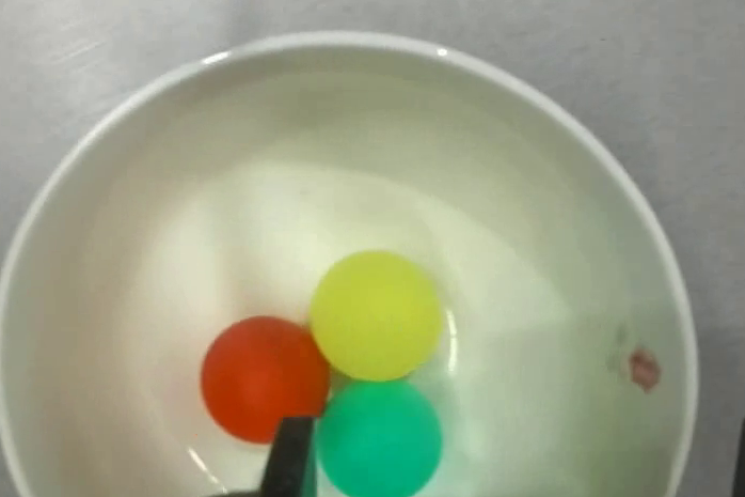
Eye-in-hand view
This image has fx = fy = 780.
Query: With the camera turning rightward, would whatever is at the centre of the current view leave the shot later or earlier than the white bowl seen at <538, 371>?
Result: earlier
Query: Knock the red ball seen at <264, 379> into the yellow ball seen at <377, 315>: which way does the yellow ball seen at <377, 315> go on camera, left or right?
Result: right
